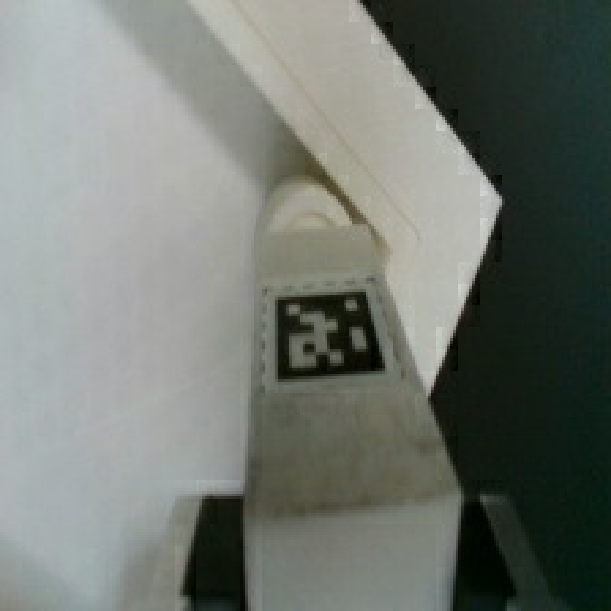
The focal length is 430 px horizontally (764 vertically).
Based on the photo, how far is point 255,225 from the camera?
0.507ft

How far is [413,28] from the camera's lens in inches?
6.15

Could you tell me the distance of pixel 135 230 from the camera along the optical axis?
0.488 feet

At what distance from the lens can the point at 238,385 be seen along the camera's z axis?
6.35 inches

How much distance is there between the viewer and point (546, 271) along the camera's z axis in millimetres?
177

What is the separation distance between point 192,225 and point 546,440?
0.513ft

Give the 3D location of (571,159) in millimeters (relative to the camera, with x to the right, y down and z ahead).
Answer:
(104, -32, 172)

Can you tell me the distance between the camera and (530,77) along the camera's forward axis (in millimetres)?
165

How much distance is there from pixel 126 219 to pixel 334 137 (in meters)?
0.073

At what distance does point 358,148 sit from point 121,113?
7.9 cm

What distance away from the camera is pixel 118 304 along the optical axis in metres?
0.151

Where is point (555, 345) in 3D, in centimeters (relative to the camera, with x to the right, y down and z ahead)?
(10.3, 1.1, 18.2)

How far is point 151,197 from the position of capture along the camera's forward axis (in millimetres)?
148

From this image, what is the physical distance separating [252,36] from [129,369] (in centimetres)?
8.1

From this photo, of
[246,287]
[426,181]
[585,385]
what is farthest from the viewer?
[585,385]

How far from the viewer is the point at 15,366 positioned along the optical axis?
0.489ft

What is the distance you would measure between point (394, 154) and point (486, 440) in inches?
3.60

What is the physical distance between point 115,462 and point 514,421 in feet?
0.524

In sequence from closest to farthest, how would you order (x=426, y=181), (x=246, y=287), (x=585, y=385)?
1. (x=426, y=181)
2. (x=246, y=287)
3. (x=585, y=385)

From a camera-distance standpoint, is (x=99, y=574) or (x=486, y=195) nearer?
(x=486, y=195)

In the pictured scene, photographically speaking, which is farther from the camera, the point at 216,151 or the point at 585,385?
the point at 585,385

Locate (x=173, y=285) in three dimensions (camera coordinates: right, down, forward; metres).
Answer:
(-0.049, -0.003, 0.153)
